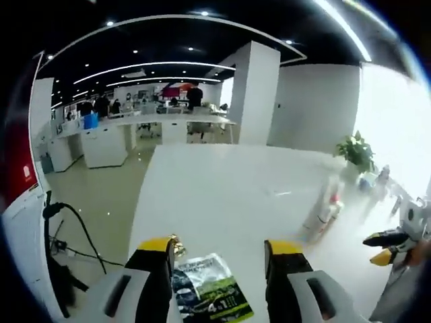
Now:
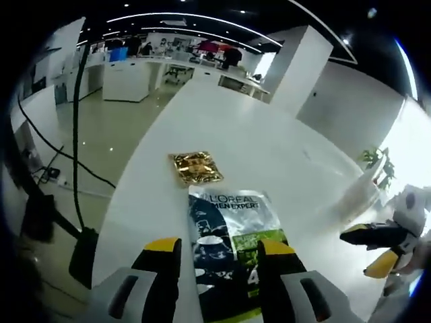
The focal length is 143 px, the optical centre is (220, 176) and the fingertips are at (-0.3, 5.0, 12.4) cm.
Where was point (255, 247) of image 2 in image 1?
[211, 291]
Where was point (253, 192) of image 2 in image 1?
[208, 256]
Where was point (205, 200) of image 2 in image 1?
[177, 269]
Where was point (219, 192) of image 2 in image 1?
[185, 262]
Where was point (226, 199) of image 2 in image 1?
[190, 265]
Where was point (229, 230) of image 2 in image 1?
[194, 284]
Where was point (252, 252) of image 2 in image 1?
[209, 294]
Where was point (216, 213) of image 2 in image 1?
[184, 275]
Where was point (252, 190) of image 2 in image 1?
[208, 254]
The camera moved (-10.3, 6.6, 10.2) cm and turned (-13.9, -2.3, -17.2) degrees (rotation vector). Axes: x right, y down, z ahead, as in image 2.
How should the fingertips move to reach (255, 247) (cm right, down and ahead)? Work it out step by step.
Same point in image 1: (211, 291)
Lens distortion: too large to triangulate
Depth ≈ 14.8 cm
Right of the camera ≈ 4.1 cm
Down from the camera ≈ 8.3 cm
Offset = (right, down, depth) - fingertips = (4.1, 8.3, 14.8) - (-0.3, 5.0, 12.4) = (4.4, 3.3, 2.4) cm
Between the fingers? no
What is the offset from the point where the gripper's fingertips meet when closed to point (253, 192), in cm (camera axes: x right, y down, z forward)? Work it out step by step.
Same point in image 1: (208, 256)
Lens distortion: too large to triangulate
Depth ≈ 21.3 cm
Right of the camera = (x - centre x) · depth / focal length = (253 - 220) · 21.3 / 143 = 4.9 cm
Down from the camera = (y - centre y) · depth / focal length = (192 - 176) · 21.3 / 143 = 2.4 cm
Offset = (right, down, depth) - fingertips = (4.9, 2.4, 21.3) - (-0.3, 5.0, 12.4) = (5.2, -2.6, 8.9) cm
Between the fingers? no
